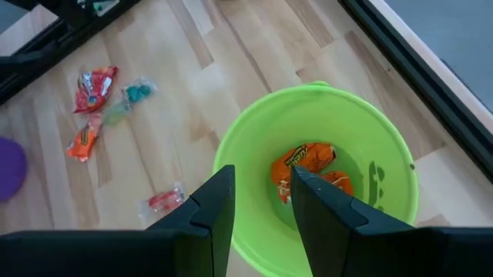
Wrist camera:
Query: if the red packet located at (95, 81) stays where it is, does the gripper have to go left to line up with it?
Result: yes
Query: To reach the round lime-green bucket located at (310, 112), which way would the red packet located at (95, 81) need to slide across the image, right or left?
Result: right
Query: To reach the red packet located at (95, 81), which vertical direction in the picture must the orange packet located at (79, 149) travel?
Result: up
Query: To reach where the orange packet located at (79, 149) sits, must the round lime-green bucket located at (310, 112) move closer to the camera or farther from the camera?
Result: farther
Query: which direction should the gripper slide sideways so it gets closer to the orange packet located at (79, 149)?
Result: left
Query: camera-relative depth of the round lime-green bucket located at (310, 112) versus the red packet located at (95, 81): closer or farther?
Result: closer
